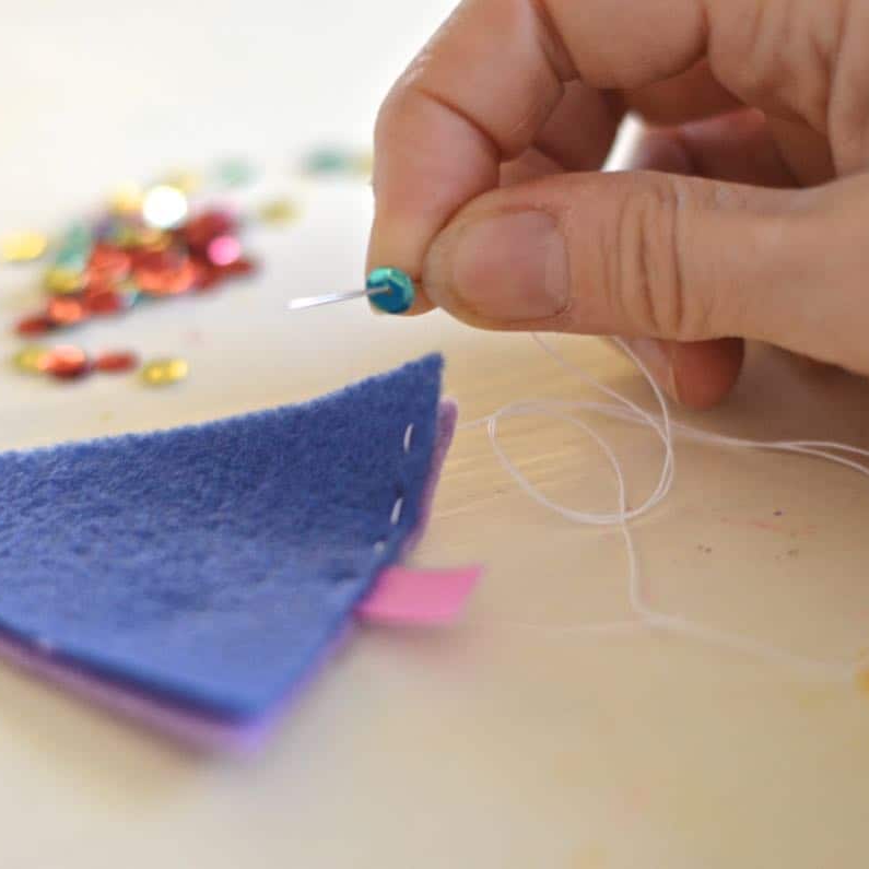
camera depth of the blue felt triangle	21.2 cm
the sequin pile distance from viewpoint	28.8 cm
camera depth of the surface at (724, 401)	24.4 cm
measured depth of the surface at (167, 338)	26.8 cm
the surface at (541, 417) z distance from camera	24.2 cm
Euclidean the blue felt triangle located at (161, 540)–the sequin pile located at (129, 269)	8.6 cm
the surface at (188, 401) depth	25.1 cm
